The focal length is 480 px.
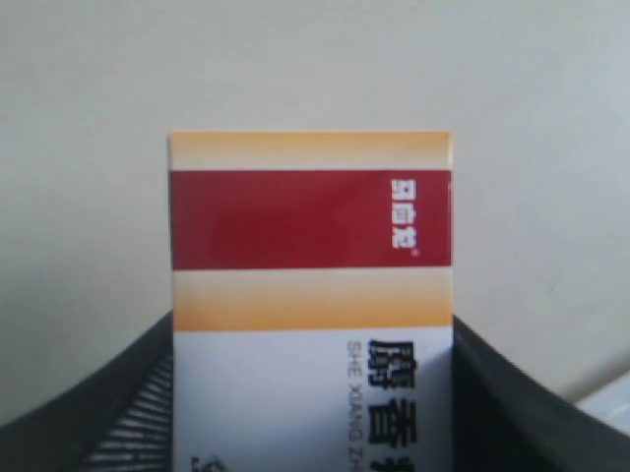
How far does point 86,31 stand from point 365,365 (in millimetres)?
169

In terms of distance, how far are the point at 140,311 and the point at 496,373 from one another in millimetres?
143

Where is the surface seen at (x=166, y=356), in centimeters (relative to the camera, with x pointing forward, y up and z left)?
(9.1, -2.7, 2.7)

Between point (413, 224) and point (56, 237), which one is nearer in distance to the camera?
point (413, 224)

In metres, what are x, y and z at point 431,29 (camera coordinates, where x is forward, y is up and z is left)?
(0.200, 0.076, -0.048)

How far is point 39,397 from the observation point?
0.186 meters

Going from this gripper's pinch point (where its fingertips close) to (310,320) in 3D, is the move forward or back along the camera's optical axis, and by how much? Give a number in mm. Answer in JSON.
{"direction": "back", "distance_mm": 22}

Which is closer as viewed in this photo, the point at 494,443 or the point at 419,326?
the point at 494,443

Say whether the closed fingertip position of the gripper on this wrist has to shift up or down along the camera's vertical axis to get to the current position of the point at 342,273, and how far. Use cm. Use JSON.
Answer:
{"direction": "up", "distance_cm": 2.0}

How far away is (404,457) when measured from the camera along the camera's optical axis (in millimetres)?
98

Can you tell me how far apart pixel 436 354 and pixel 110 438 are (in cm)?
6.1

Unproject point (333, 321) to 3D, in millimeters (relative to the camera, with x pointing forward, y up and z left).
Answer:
(97, -22, -4)

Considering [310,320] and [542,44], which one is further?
[542,44]

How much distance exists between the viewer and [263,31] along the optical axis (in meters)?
0.195

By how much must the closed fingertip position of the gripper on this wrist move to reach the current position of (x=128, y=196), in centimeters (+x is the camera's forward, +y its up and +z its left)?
(7.0, 3.9, 7.4)

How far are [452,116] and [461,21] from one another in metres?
0.039

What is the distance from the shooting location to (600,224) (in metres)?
0.203

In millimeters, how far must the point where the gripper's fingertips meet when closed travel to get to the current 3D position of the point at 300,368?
23

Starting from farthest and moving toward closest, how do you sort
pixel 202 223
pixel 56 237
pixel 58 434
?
1. pixel 56 237
2. pixel 202 223
3. pixel 58 434

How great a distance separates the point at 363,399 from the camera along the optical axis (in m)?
0.097

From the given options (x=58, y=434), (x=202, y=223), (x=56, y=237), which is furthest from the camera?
(x=56, y=237)

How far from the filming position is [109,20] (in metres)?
0.190

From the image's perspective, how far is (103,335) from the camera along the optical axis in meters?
0.188

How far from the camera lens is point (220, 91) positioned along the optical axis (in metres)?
0.193

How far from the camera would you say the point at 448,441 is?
0.097 meters

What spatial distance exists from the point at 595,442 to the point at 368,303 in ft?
0.143

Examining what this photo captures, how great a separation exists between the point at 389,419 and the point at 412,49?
0.494ft
